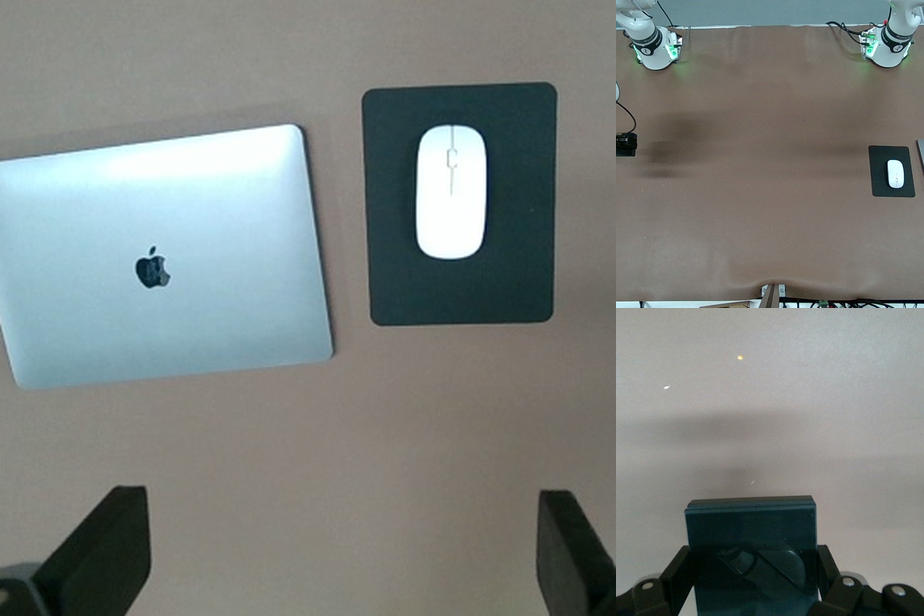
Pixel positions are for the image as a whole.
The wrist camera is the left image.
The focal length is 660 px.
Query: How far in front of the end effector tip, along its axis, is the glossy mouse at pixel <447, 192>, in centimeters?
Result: That'd be 39.5 centimeters.
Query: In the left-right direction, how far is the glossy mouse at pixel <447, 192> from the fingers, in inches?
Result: For the glossy mouse at pixel <447, 192>: 2.5 inches right.
